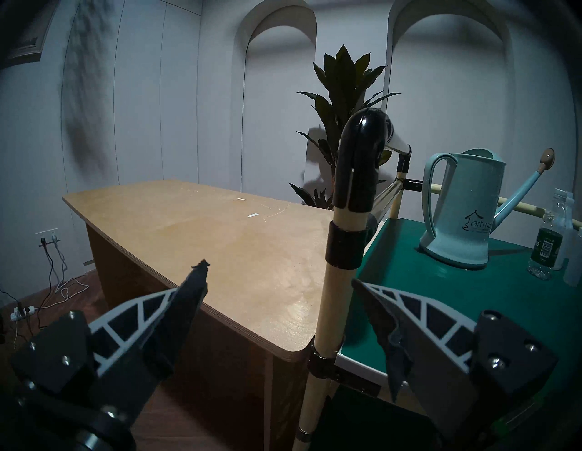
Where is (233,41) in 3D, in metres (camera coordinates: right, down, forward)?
(-0.469, -1.609, 1.734)

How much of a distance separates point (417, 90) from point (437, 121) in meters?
0.255

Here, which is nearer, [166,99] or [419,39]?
[419,39]

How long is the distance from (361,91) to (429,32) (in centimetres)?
76.6

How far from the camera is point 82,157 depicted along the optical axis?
1.350 metres

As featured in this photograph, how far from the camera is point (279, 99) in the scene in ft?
6.097

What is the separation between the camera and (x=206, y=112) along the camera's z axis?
206.3 cm

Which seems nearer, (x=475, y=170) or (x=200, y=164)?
(x=475, y=170)

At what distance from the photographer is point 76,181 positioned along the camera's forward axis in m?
1.350

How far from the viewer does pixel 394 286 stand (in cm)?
31.7

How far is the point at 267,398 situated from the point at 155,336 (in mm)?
470

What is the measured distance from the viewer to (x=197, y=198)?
87.0 cm

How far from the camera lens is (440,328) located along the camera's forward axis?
2.68 inches

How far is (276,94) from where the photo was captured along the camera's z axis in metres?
1.865

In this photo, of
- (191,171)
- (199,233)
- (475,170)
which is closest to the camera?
(475,170)

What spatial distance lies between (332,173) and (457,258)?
45.92 inches

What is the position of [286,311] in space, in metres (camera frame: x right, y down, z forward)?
(0.001, 0.118, 0.295)

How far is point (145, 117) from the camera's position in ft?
5.548

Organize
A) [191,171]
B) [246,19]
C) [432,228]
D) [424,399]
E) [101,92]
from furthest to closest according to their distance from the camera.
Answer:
[191,171], [246,19], [101,92], [432,228], [424,399]

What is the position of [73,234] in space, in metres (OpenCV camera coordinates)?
(-1.602, 0.081, 1.410)

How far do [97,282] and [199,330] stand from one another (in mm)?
976

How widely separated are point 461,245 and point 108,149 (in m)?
2.133

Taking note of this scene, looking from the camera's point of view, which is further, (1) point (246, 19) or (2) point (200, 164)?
(2) point (200, 164)
